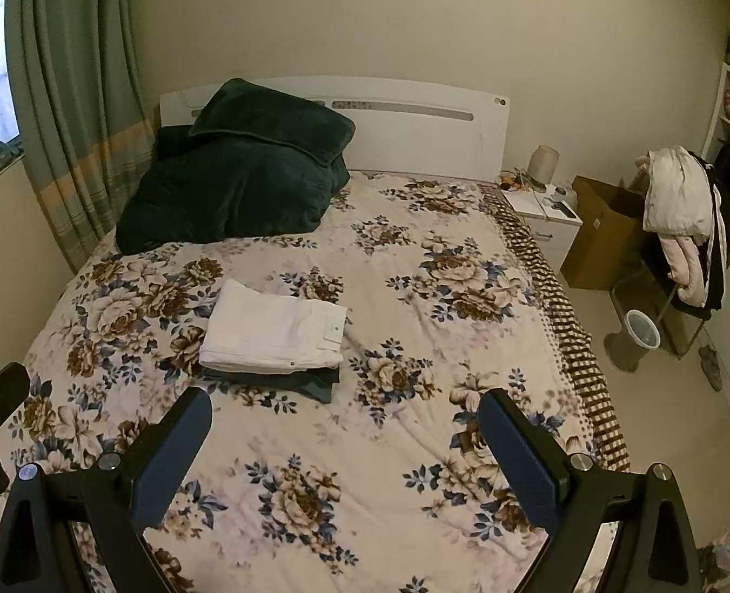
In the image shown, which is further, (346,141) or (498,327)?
(346,141)

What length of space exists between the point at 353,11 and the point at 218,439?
64.59 inches

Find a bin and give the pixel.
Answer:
(640, 332)

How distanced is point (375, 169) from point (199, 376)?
1.23 metres

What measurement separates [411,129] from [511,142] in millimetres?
566

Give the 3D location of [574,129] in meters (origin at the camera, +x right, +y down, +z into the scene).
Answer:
(1.179, -0.915, 1.402)

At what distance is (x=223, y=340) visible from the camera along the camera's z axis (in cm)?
62.6

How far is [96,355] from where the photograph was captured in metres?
0.66

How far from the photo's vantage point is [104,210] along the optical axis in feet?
3.62

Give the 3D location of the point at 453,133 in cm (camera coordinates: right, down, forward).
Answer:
(43.1, -78.0, 141.8)

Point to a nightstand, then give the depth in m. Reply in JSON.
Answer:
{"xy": [546, 221], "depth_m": 1.418}

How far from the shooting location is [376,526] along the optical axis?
0.49m

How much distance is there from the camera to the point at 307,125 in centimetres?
118.0

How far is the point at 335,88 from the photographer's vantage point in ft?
4.21

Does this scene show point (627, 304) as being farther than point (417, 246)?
Yes

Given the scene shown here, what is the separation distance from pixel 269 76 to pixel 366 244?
986 millimetres

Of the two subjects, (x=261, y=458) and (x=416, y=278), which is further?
(x=416, y=278)

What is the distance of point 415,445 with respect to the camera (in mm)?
606

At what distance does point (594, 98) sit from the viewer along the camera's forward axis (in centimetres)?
125.5
